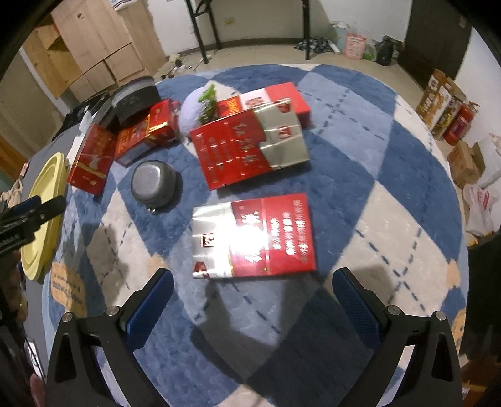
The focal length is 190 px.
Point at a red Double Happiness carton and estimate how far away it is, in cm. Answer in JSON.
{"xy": [263, 236], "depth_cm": 15.4}
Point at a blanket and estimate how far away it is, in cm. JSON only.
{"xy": [261, 342], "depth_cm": 14.9}
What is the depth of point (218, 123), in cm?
16.8
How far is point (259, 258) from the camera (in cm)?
15.0
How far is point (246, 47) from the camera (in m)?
1.35
